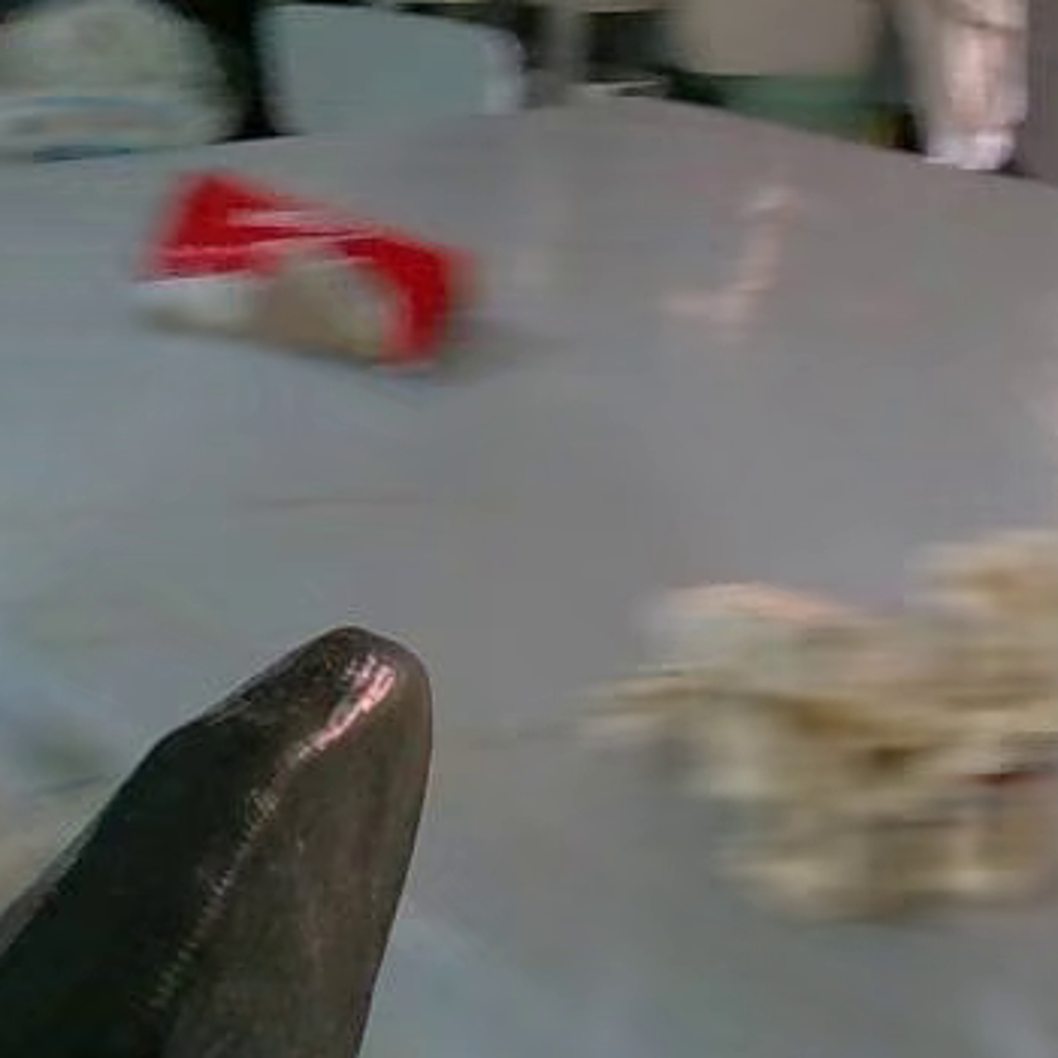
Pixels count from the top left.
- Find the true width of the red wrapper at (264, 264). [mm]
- Roughly 48 mm
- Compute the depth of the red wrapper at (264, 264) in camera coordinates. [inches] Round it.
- Roughly 16 in
